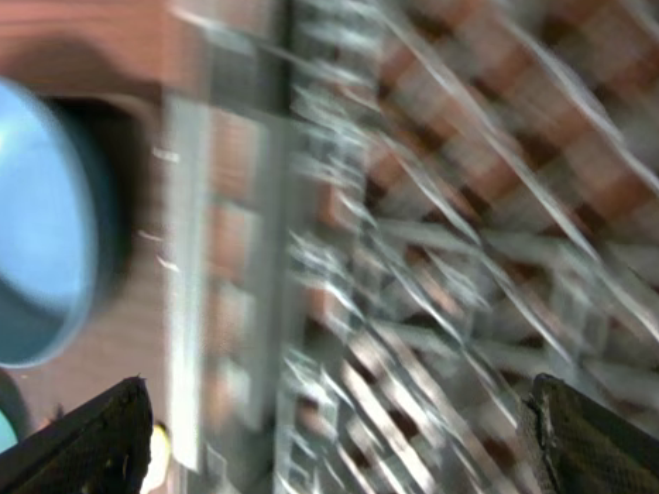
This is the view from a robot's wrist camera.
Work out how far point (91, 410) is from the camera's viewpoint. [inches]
2.8
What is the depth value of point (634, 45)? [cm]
19.6
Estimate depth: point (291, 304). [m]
0.272
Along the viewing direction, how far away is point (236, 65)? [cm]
19.6
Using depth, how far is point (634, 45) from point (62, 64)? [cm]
35.8
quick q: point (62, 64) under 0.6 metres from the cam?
Yes
